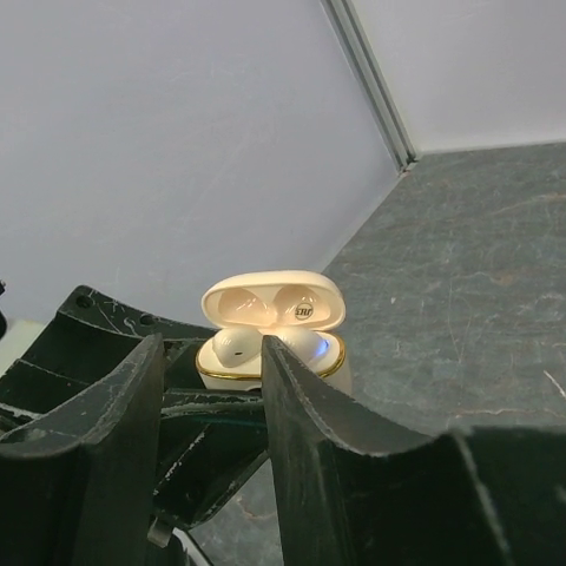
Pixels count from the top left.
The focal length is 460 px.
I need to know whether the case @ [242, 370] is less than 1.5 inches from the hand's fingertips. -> Yes.
